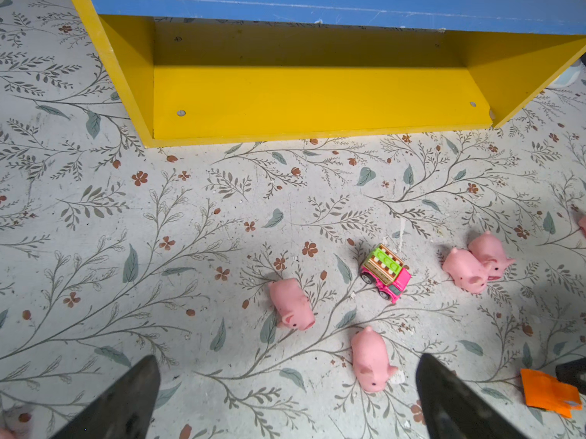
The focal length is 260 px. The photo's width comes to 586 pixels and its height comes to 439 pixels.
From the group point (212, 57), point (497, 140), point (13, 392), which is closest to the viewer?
point (13, 392)

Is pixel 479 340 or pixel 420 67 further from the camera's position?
pixel 420 67

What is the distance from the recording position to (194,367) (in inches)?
8.53

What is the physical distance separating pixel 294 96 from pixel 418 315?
29.0cm

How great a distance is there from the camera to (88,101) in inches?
12.08

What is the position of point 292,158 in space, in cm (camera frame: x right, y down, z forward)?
(-0.1, -7.1, 32.3)

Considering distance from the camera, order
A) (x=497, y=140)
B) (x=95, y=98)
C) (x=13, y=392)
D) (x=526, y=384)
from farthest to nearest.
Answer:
(x=497, y=140) > (x=95, y=98) > (x=526, y=384) > (x=13, y=392)

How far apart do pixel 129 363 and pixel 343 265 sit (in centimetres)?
21.0

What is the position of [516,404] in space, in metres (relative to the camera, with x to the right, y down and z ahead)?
(0.212, 0.164, 0.249)

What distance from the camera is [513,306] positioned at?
29.1 centimetres

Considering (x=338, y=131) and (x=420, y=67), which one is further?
(x=420, y=67)

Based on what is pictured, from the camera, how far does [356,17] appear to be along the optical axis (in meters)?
0.216

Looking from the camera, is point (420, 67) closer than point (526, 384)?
No

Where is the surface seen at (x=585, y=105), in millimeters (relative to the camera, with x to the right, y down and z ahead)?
(522, -191, 475)

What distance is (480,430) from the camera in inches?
2.55

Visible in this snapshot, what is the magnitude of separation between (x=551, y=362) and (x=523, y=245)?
12.3 centimetres

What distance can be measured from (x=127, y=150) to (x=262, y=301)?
0.219 meters

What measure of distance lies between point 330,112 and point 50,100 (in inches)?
13.37

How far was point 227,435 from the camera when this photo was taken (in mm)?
202

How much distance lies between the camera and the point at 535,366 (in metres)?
0.267

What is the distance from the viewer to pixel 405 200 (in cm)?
32.5

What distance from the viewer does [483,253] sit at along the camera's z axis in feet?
0.944

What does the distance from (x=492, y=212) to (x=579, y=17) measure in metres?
0.203
